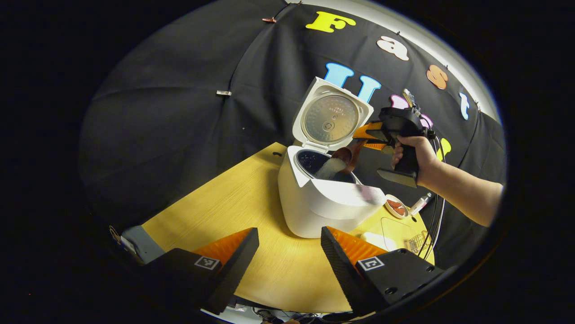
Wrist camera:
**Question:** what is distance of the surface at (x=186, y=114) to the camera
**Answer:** About 54.8 centimetres.

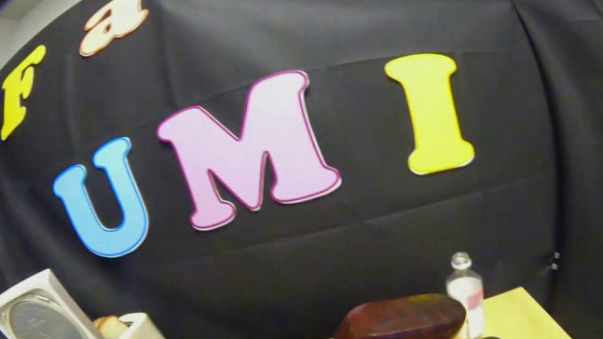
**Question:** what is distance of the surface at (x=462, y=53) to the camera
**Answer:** About 60.2 centimetres.

